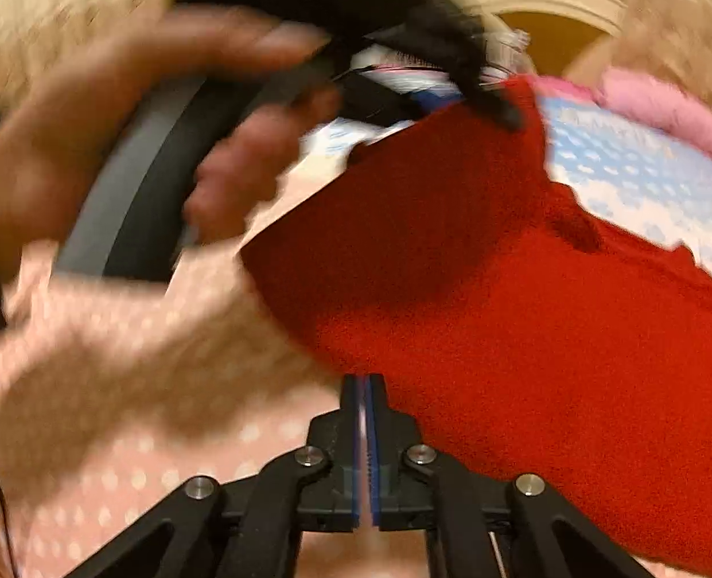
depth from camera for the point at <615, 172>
Approx. 364 millimeters
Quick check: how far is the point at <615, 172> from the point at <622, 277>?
Approx. 280 millimeters
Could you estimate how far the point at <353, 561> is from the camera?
Approx. 95 millimeters
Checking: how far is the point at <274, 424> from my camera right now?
Approx. 142 millimeters
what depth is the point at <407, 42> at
Approx. 104 millimeters
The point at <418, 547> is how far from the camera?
Approx. 98 millimeters
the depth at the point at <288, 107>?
Approx. 100 millimeters
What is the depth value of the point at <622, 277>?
Approx. 194 millimeters
